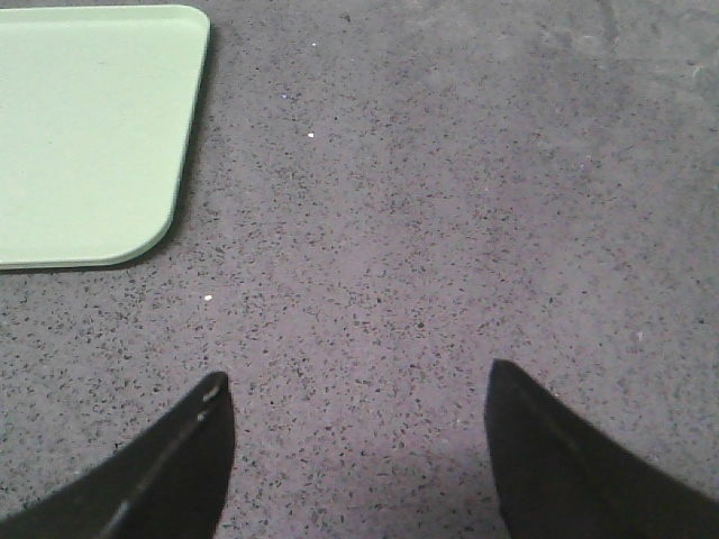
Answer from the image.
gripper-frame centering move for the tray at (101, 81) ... left 19.7 cm, up 4.7 cm
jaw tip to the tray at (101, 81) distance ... 39.5 cm
